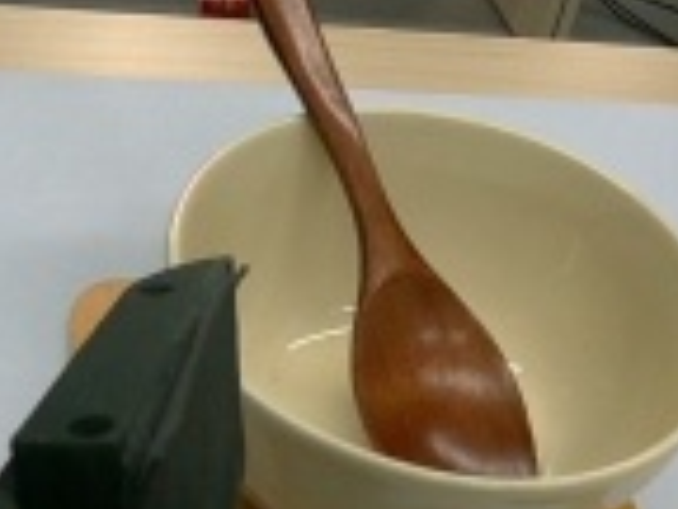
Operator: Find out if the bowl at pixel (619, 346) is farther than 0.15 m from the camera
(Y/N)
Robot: Y.
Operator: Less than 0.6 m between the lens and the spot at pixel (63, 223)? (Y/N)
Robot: Y.
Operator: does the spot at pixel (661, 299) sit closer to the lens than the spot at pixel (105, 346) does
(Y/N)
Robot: N.
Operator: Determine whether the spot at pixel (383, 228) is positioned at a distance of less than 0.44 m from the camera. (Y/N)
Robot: Y.
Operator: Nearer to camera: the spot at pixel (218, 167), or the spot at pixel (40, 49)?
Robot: The spot at pixel (218, 167).
